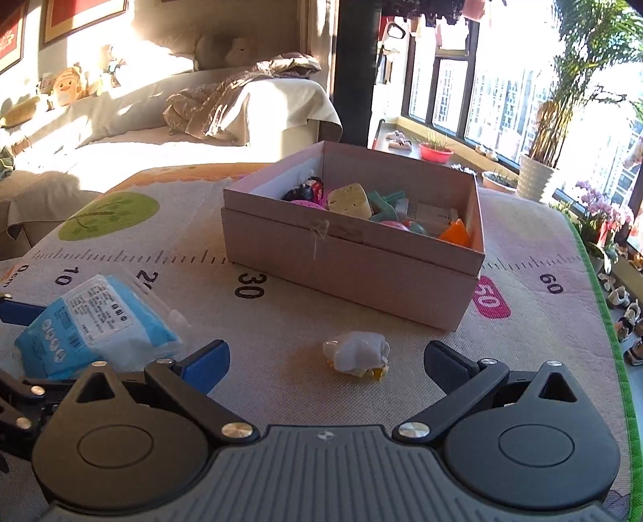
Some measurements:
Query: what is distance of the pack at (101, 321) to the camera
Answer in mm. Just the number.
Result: 135
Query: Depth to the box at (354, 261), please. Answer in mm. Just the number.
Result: 201
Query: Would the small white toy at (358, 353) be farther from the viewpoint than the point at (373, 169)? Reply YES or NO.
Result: NO
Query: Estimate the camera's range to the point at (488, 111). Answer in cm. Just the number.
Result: 233
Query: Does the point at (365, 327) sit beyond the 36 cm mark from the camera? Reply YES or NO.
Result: NO
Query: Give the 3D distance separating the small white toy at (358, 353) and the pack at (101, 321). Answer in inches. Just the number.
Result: 6
